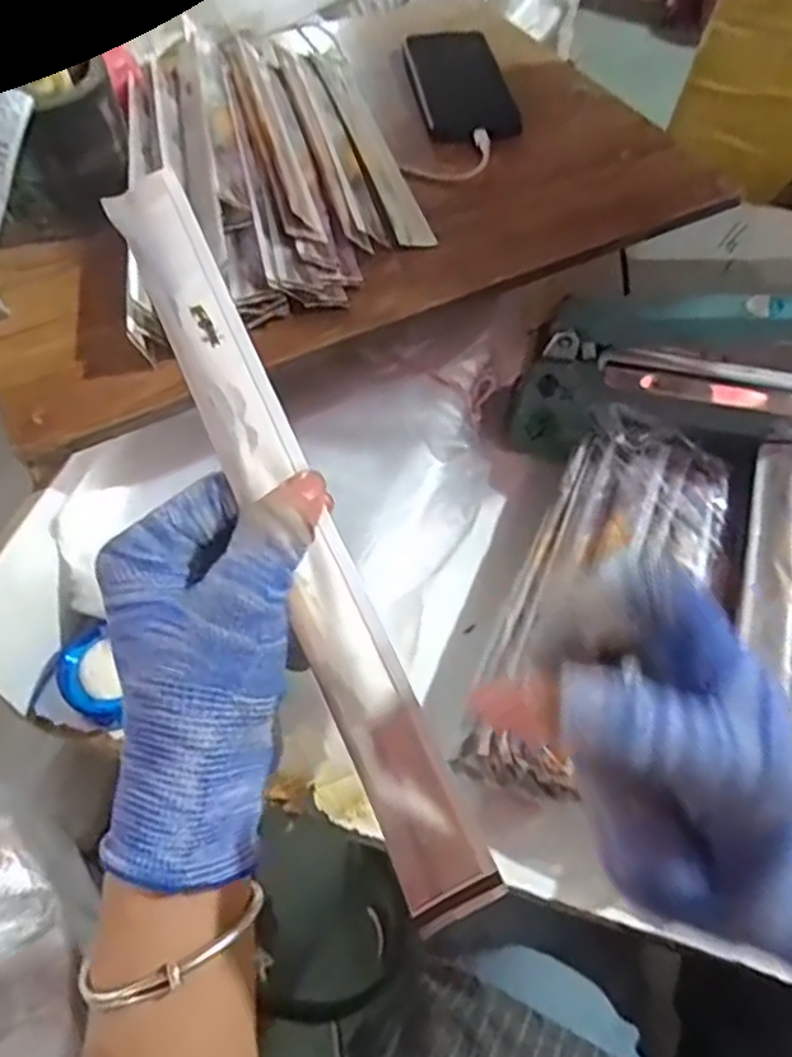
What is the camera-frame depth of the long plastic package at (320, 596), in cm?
24.8
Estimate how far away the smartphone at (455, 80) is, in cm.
63.1
